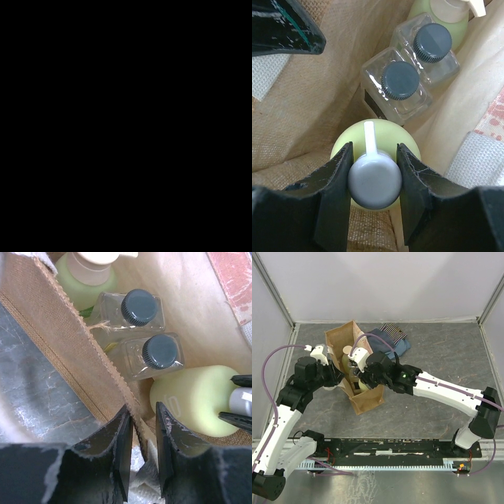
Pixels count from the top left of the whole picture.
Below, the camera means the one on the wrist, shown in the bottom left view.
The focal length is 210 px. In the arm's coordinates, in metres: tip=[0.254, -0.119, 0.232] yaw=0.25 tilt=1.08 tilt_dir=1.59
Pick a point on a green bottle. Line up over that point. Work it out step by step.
Green bottle: at (83, 283)
Going straight down, the gripper lands at: (95, 407)
Gap right in the picture: about -0.039 m
Gap up in the picture: about 0.130 m
Picture right, in the arm's axes = (cos(yaw), sin(yaw)) = (cos(0.25), sin(0.25)) = (0.969, 0.247)
Picture up, in the arm's axes = (-sin(yaw), cos(yaw)) = (-0.247, 0.969)
Move = gap right * picture right + gap up * picture up = -0.039 * (0.969, 0.247) + 0.130 * (-0.247, 0.969) = (-0.070, 0.116) m
New position = tip + move = (0.254, -0.119) + (-0.070, 0.116) = (0.184, -0.003) m
Distance to move = sqrt((-0.070)^2 + 0.116^2) = 0.135 m
Lined up before the move (within 0.02 m)? 0.135 >= 0.02, so no
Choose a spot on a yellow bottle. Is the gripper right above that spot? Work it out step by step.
Yellow bottle: at (196, 401)
Going straight down, the gripper lands at: (95, 407)
Gap right in the picture: about 0.068 m
Gap up in the picture: about 0.002 m
Picture right, in the arm's axes = (cos(yaw), sin(yaw)) = (cos(0.25), sin(0.25)) = (0.969, 0.247)
Picture up, in the arm's axes = (-sin(yaw), cos(yaw)) = (-0.247, 0.969)
Move = gap right * picture right + gap up * picture up = 0.068 * (0.969, 0.247) + 0.002 * (-0.247, 0.969) = (0.065, 0.019) m
New position = tip + move = (0.254, -0.119) + (0.065, 0.019) = (0.319, -0.100) m
Distance to move = sqrt(0.065^2 + 0.019^2) = 0.068 m
Lined up (within 0.02 m)? 0.068 >= 0.02, so no
